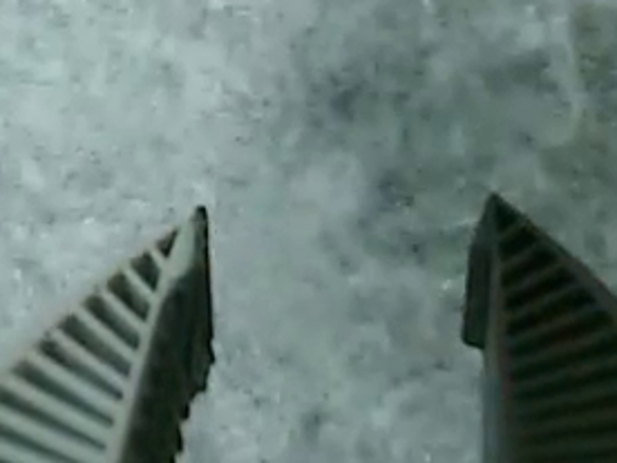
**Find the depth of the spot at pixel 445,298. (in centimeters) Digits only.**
18.2

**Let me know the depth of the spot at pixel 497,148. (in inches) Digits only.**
7.1

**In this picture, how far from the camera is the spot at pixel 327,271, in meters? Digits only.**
0.183

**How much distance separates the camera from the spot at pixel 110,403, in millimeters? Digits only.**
97

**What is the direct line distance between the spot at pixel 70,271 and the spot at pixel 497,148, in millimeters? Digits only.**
81

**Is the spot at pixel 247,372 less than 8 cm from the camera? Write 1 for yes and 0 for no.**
0

